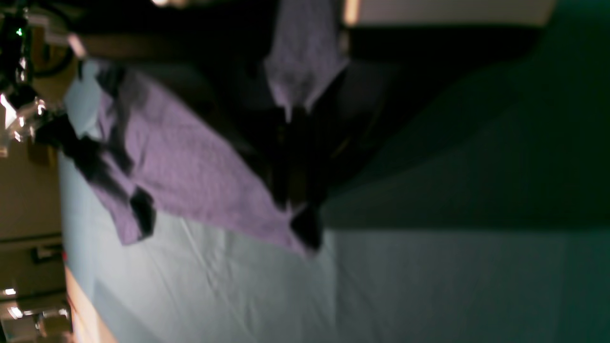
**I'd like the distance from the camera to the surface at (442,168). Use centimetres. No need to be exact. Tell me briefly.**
The surface at (442,168) has a depth from the camera of 13 centimetres.

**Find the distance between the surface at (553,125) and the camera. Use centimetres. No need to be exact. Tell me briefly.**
The distance from the camera to the surface at (553,125) is 10 centimetres.

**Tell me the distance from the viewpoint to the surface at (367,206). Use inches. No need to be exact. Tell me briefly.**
The distance between the lens and the surface at (367,206) is 6 inches.

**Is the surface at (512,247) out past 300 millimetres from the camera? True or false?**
False

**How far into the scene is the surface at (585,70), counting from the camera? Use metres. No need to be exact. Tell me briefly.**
The range from the camera to the surface at (585,70) is 0.09 metres.

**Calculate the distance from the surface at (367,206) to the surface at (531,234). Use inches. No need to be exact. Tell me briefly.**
The distance separating the surface at (367,206) and the surface at (531,234) is roughly 3 inches.

